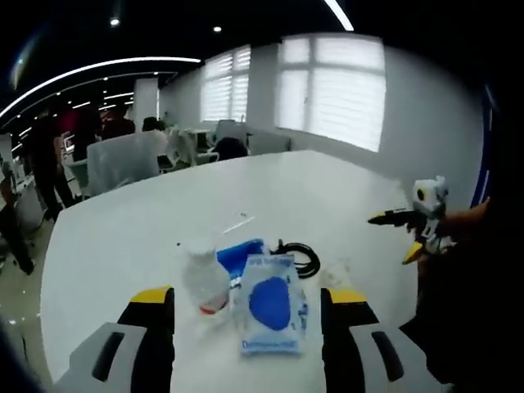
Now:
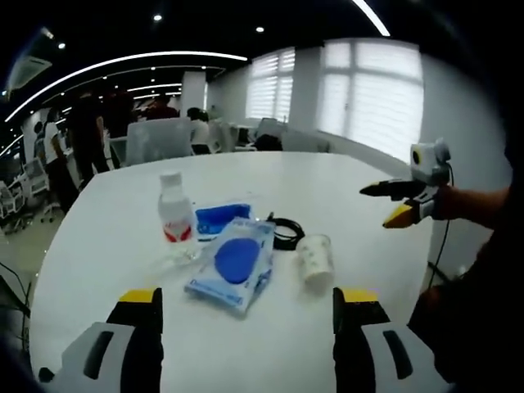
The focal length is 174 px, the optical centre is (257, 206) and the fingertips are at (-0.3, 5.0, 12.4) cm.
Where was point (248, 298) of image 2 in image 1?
[301, 339]
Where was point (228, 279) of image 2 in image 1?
[273, 327]
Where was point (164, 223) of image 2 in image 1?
[201, 301]
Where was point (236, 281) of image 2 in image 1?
[281, 326]
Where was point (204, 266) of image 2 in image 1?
[245, 322]
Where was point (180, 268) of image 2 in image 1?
[217, 328]
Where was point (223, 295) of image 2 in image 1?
[278, 345]
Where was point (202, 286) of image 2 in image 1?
[255, 344]
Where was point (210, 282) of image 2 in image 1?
[259, 338]
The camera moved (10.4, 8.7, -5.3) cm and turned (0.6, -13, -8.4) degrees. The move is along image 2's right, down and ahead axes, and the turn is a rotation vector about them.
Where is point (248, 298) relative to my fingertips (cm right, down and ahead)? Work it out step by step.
Same point in image 1: (301, 339)
Lens distortion: too large to triangulate
Depth by eye ≈ 26.0 cm
Right of the camera ≈ -1.4 cm
Down from the camera ≈ 15.3 cm
From the fingertips = (right, down, depth) - fingertips = (-1.4, 15.3, 26.0) - (-0.3, 5.0, 12.4) = (-1.1, 10.3, 13.6) cm
Between the fingers? no
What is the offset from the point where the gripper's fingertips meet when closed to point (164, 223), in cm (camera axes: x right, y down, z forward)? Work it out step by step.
Same point in image 1: (201, 301)
Lens distortion: too large to triangulate
Depth by eye ≈ 25.3 cm
Right of the camera ≈ -14.9 cm
Down from the camera ≈ 2.7 cm
From the fingertips = (right, down, depth) - fingertips = (-14.9, 2.7, 25.3) - (-0.3, 5.0, 12.4) = (-14.6, -2.3, 12.9) cm
Between the fingers? no
